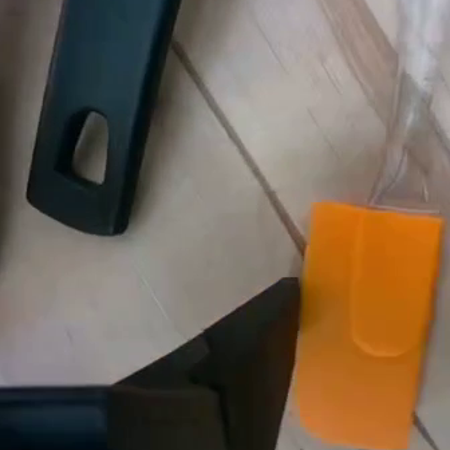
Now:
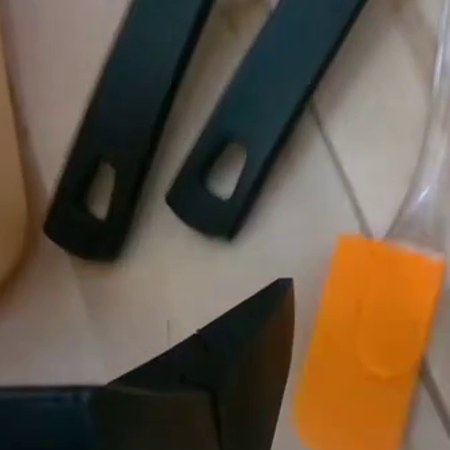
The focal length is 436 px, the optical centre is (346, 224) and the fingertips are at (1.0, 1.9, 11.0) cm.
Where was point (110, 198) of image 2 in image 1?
out of view
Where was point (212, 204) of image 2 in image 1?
[85, 193]
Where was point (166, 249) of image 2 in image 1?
[47, 252]
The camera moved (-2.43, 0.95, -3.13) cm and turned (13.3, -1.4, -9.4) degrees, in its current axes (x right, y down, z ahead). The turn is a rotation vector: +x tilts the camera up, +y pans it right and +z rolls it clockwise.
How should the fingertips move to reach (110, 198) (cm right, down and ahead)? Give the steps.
Same point in image 1: out of view, so can't triangulate
Depth by eye ≈ 13.4 cm
Right of the camera = (x - centre x) * depth / focal length = (110 - 346) * 13.4 / 436 = -7.3 cm
Down from the camera = (y - centre y) * depth / focal length = (198 - 224) * 13.4 / 436 = -0.8 cm
From the fingertips = (right, down, depth) - fingertips = (-7.3, -0.8, 13.4) - (1.0, 1.9, 11.0) = (-8.3, -2.7, 2.4) cm
Between the fingers? no
